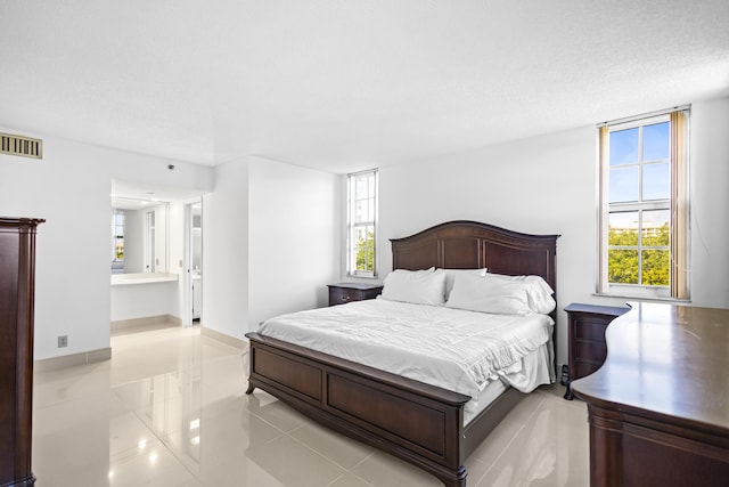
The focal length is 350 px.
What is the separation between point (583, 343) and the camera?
3090 millimetres

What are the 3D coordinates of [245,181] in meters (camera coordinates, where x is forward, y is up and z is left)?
(4.62, 0.81, 1.57)

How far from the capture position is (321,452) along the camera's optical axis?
2.31 metres

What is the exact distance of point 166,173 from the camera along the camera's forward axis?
15.6 feet

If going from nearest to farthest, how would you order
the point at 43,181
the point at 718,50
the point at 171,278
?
the point at 718,50 < the point at 43,181 < the point at 171,278

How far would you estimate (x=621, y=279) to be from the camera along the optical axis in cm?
345

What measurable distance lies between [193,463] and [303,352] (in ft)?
3.14

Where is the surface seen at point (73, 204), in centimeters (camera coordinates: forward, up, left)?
(400, 44, 332)

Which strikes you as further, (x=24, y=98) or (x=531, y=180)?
(x=531, y=180)

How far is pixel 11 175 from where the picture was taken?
3.59 meters

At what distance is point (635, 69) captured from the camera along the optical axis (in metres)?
2.41

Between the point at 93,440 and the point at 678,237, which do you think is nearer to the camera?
the point at 93,440

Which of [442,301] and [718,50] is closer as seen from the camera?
[718,50]

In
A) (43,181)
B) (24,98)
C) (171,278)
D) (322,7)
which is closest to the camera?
(322,7)

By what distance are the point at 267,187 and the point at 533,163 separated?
10.9 ft

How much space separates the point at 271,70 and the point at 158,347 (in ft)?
13.4

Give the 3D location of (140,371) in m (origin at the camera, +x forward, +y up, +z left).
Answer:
(3.82, -1.39, 2.44)

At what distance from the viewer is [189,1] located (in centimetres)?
175

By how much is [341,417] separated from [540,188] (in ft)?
10.1

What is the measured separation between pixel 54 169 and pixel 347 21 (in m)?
3.87

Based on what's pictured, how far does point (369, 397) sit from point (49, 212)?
4024 mm

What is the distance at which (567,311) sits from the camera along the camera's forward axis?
10.4 ft

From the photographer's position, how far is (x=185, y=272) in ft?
19.4
